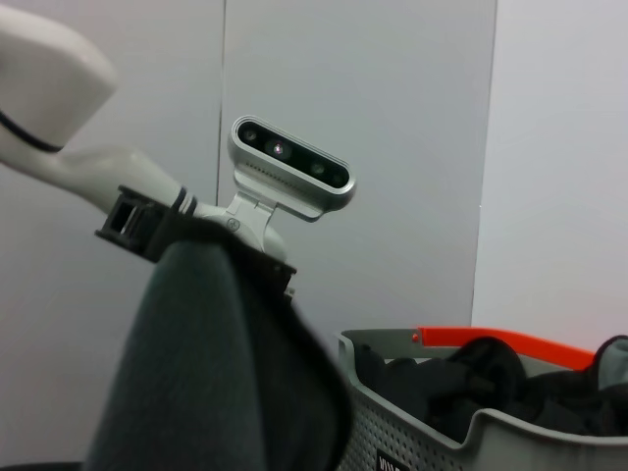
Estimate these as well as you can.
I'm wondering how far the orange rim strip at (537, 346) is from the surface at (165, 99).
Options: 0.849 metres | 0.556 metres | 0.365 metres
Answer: 0.556 metres
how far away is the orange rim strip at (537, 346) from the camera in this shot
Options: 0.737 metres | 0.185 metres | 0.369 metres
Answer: 0.737 metres
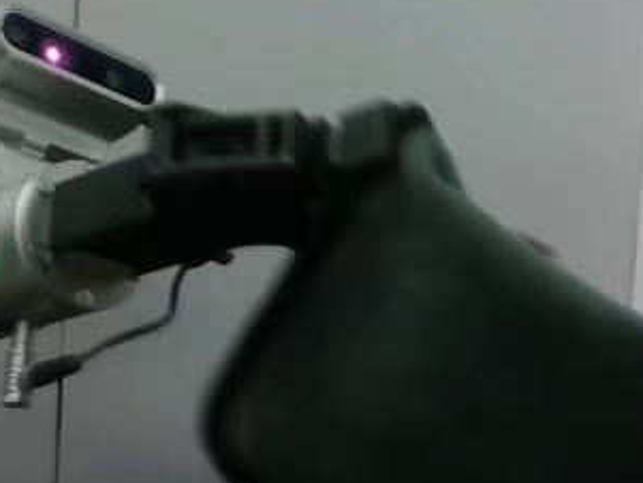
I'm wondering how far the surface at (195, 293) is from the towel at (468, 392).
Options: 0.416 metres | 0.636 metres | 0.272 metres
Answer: 0.416 metres
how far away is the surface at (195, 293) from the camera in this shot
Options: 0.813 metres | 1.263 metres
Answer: 0.813 metres
